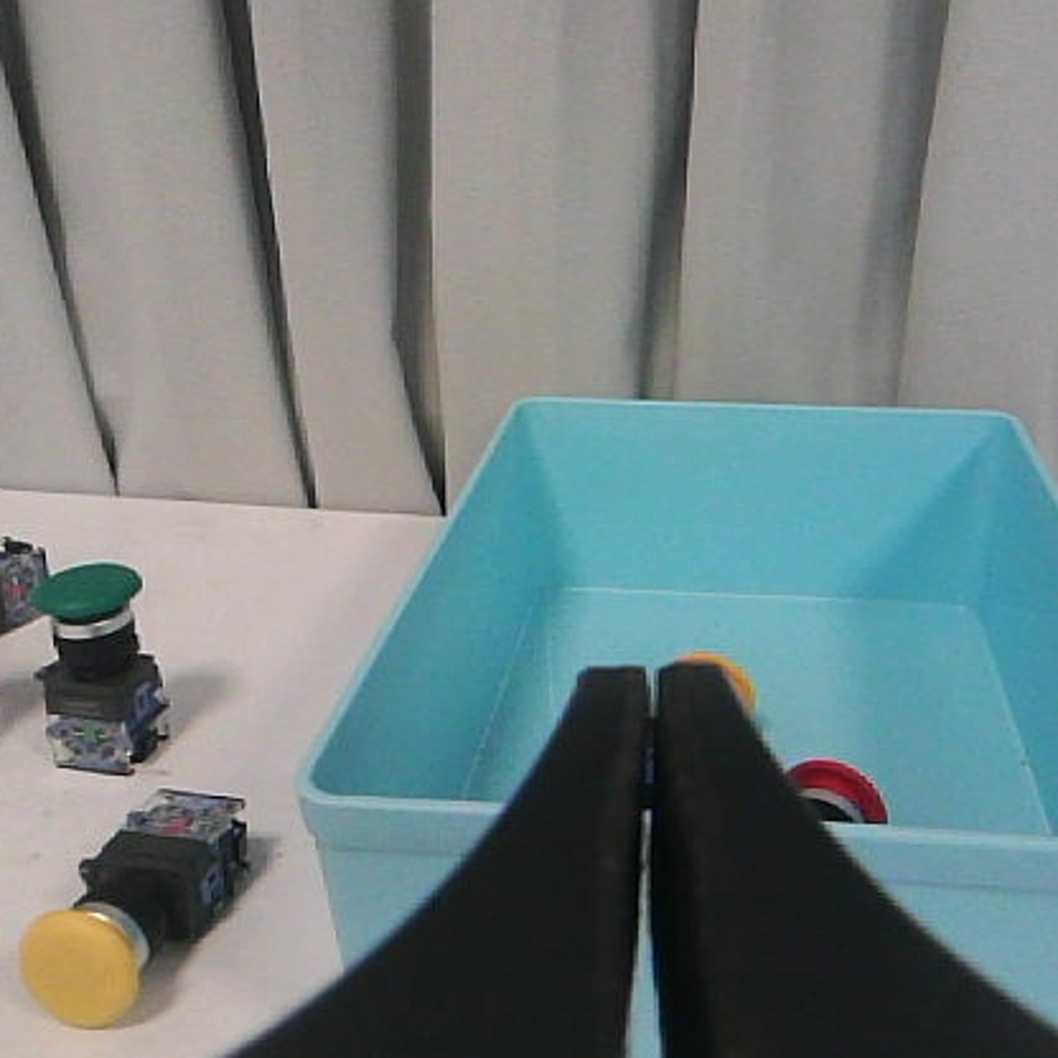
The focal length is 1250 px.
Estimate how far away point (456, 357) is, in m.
0.670
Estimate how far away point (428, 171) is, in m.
0.647
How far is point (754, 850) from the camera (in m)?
0.081
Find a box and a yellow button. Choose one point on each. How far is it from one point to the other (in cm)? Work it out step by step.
Box: pixel (893, 565), depth ≈ 61.1 cm
Yellow button: pixel (80, 960), depth ≈ 37.0 cm
Difference across the image ≈ 30.1 cm
Depth difference = 61.1 − 37.0 = 24.1 cm
Distance = √(difference across the image² + depth difference²) = √(30.1² + 24.1²) = 38.6 cm
